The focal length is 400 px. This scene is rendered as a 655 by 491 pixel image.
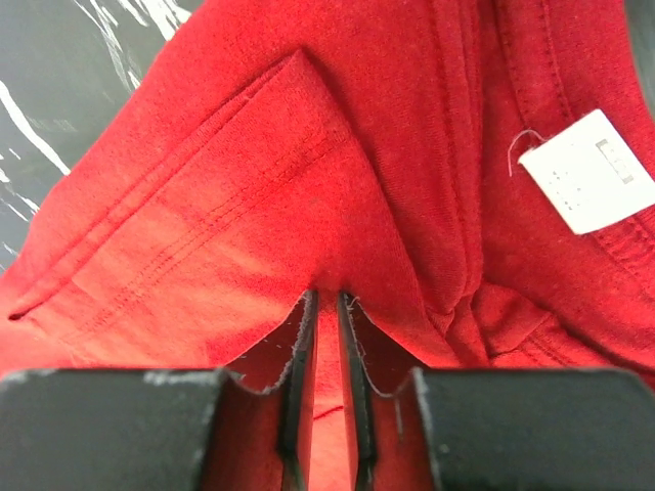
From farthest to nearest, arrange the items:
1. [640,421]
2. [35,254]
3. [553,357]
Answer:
1. [35,254]
2. [553,357]
3. [640,421]

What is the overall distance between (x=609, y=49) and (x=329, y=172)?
80 mm

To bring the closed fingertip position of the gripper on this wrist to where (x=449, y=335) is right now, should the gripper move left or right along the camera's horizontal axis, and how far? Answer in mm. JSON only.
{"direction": "right", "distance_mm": 45}

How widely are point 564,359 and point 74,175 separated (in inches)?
7.66

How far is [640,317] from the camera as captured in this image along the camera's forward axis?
124mm

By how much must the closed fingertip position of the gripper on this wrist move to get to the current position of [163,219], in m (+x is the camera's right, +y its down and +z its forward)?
(-0.068, -0.032, 0.016)

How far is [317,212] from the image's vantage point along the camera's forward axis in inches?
5.56

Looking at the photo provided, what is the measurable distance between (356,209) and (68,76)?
4.66 inches

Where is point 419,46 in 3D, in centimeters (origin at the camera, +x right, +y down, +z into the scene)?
(2.3, -5.5, 10.7)

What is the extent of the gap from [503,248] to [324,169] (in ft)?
0.210

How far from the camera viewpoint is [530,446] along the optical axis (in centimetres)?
3.0

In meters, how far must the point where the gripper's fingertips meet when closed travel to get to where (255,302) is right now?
0.038

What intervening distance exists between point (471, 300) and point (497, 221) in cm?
3.1

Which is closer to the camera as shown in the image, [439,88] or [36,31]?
[439,88]

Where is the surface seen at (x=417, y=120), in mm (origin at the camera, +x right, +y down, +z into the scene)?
(25, -38, 118)

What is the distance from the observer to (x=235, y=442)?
45 millimetres

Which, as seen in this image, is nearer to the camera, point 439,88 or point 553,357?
point 439,88

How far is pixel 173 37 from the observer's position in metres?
0.120

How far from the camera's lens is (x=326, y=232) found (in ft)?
0.471

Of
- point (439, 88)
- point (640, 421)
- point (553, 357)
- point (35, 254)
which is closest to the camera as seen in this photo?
point (640, 421)

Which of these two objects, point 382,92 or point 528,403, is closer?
point 528,403

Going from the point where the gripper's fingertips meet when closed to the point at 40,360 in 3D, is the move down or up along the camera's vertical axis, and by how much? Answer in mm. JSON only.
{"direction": "down", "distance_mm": 54}

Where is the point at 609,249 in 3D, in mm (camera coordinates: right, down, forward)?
(83, 0, 118)

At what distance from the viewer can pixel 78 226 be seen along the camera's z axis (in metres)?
0.177

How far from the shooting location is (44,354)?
256 mm

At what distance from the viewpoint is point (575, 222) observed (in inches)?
4.43

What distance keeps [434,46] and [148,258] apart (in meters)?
0.143
